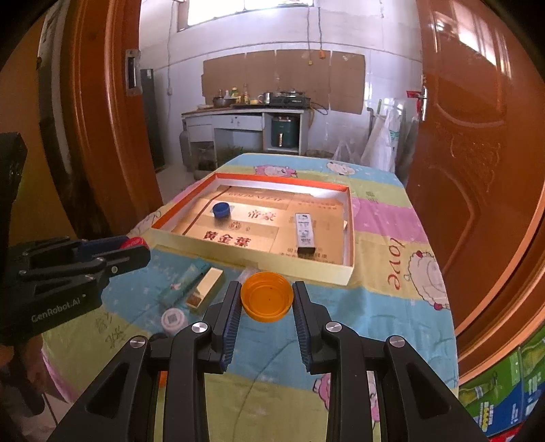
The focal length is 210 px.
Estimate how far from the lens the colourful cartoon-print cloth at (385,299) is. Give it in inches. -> 8.7 in
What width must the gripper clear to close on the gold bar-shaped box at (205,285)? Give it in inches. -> 1.0 in
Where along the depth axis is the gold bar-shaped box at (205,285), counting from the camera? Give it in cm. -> 23.1 cm
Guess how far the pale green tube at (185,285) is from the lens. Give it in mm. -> 240 mm
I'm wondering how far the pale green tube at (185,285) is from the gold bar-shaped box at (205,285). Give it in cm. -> 3.0 cm
